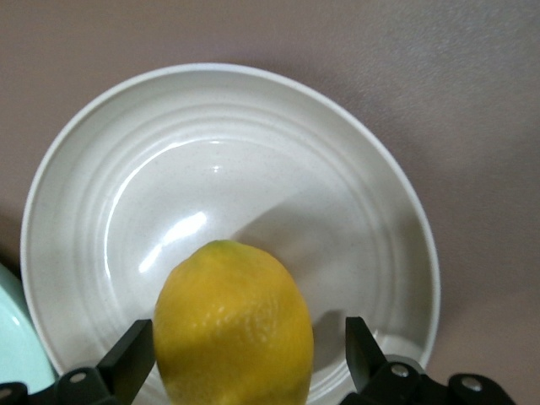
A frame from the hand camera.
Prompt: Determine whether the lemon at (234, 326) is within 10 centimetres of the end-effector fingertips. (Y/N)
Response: Y

